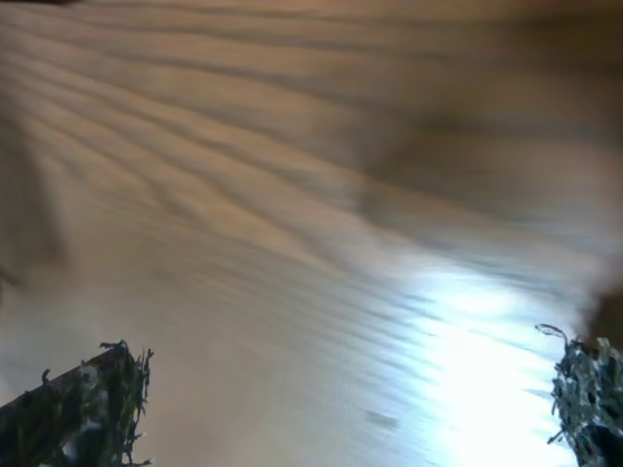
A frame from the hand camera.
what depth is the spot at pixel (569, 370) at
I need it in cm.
8.8 centimeters.
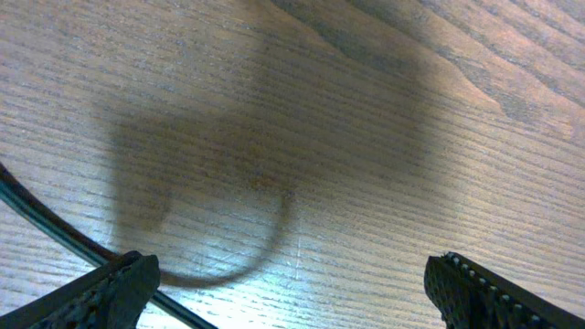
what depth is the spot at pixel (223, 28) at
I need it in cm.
11.3 centimeters.
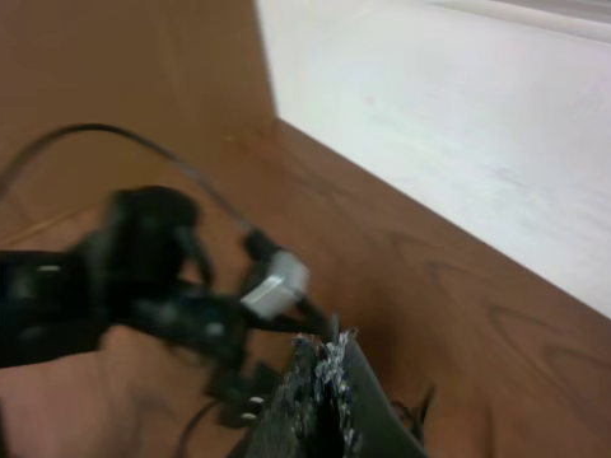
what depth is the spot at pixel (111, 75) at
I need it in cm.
80.5 centimeters.
